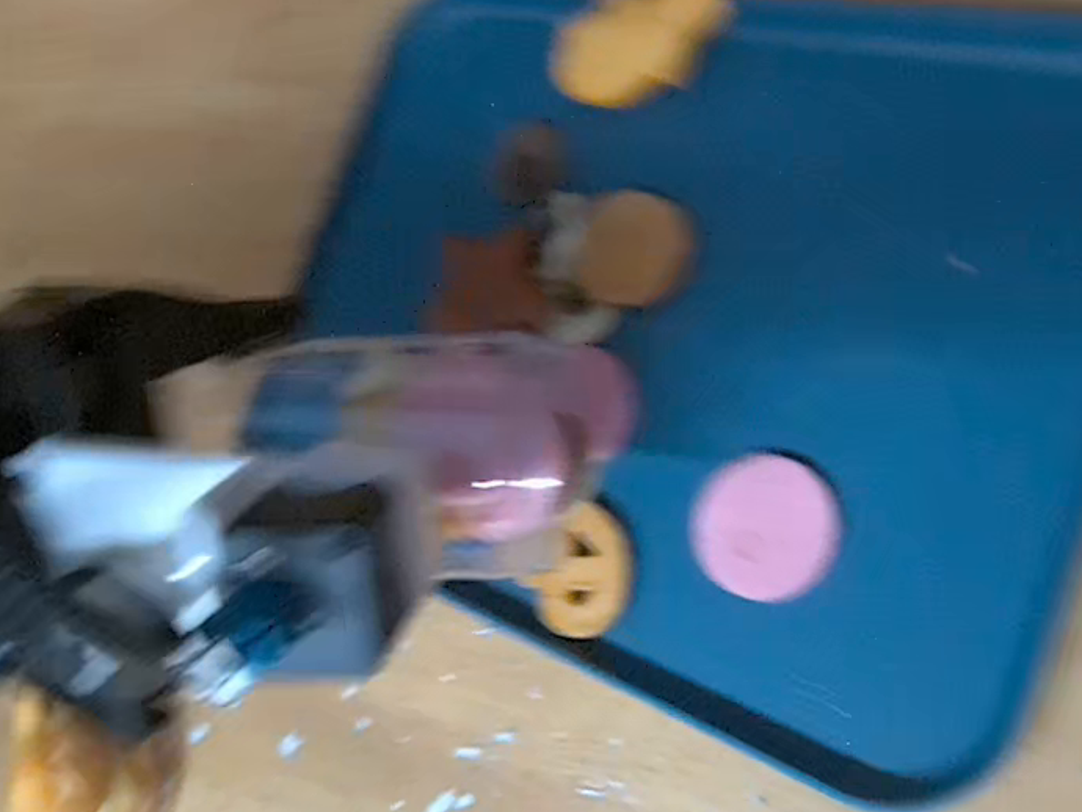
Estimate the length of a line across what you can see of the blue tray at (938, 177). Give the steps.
Real span ~ 22.2 cm
Edges: (605, 675), (836, 0)
Span in pixels = sqrt((836 - 605)**2 + (675 - 0)**2) = 713 px
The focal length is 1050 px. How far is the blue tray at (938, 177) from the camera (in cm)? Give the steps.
Depth = focal length * real span / span in pixels = 1050 * 22.2 / 713 = 32.7 cm
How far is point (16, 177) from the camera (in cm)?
60.2
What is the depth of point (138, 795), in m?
0.42
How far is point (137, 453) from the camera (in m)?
0.23
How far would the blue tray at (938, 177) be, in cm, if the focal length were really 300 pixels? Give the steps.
Depth = focal length * real span / span in pixels = 300 * 22.2 / 713 = 9.3 cm
